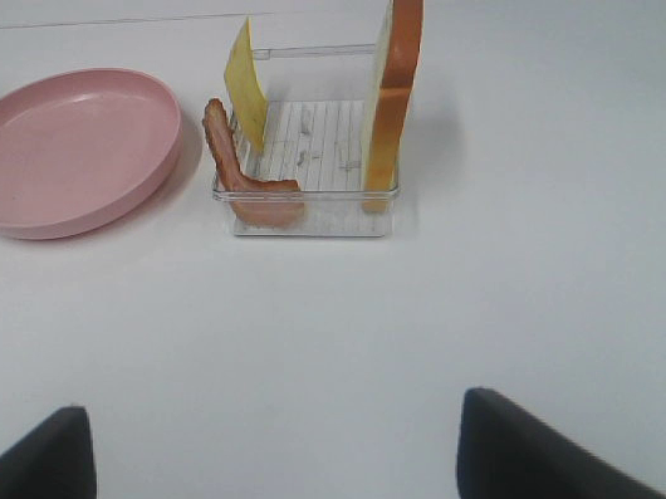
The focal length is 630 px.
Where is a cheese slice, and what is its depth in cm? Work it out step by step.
Pixel: (246, 102)
Edge pixels: (235, 41), (259, 154)
Apparent size = √((259 - 235)² + (154 - 41)²) = 116 px
Actual size ≈ 9.2 cm
Distance = focal length × actual size / apparent size = 630 × 9.2 / 116 = 50.0 cm
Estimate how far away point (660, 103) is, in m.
0.526
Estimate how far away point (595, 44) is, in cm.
58.9
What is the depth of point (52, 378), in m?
0.420
